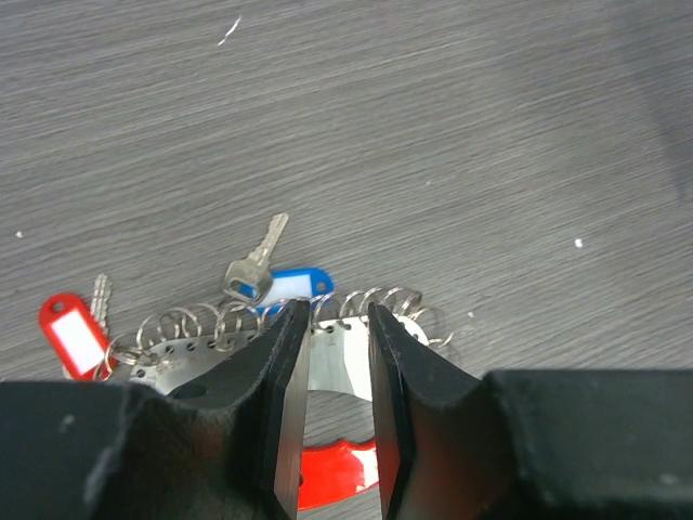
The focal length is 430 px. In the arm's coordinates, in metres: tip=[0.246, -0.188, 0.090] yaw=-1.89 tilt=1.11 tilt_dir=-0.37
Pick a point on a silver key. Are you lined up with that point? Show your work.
Silver key: at (249, 271)
Going straight down, the gripper lands at: (325, 330)
Error right in the image ≈ -0.040 m
Error up in the image ≈ 0.030 m
Image right, in the arm's axes = (cos(yaw), sin(yaw)) = (cos(-1.89), sin(-1.89)) = (-0.314, -0.949)
Image up, in the arm's axes = (-sin(yaw), cos(yaw)) = (0.949, -0.314)
Move = error right × image right + error up × image up = -0.040 × (-0.314, -0.949) + 0.030 × (0.949, -0.314) = (0.041, 0.029) m
Target = tip + move = (0.246, -0.188) + (0.041, 0.029) = (0.287, -0.159) m
Length of the move = √(0.041² + 0.029²) = 0.050 m
Lined up (within 0.02 m)? 0.050 ≥ 0.02, so no
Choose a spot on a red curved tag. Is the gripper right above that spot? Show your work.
Red curved tag: at (340, 470)
Going straight down, the gripper lands at: (325, 330)
Error right in the image ≈ 0.008 m
Error up in the image ≈ -0.069 m
Image right, in the arm's axes = (cos(yaw), sin(yaw)) = (cos(-1.89), sin(-1.89)) = (-0.314, -0.949)
Image up, in the arm's axes = (-sin(yaw), cos(yaw)) = (0.949, -0.314)
Move = error right × image right + error up × image up = 0.008 × (-0.314, -0.949) + (-0.069) × (0.949, -0.314) = (-0.068, 0.014) m
Target = tip + move = (0.246, -0.188) + (-0.068, 0.014) = (0.178, -0.174) m
Length of the move = √((-0.068)² + 0.014²) = 0.069 m
Lined up (within 0.02 m)? 0.069 ≥ 0.02, so no
